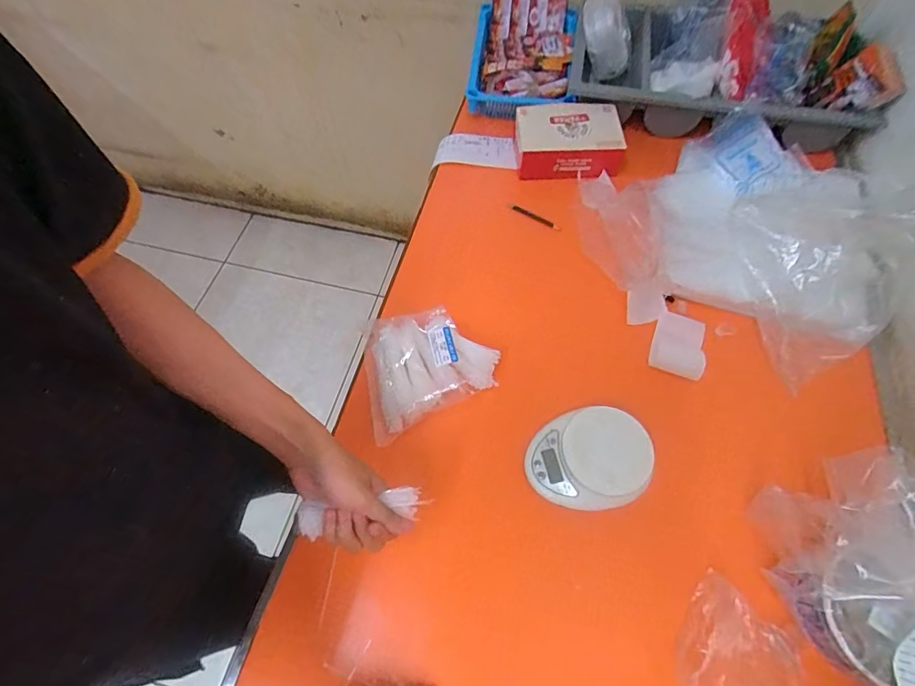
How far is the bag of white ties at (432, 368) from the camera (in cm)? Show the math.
Edge pixels: (385, 318), (384, 444)
True span ≈ 16.3 cm
Span in the image = √((385 - 384)² + (444 - 318)²) = 126 px
Focal length ≈ 470 px
Distance = focal length · true span / span in the image = 470 · 16.3 / 126 = 60.8 cm
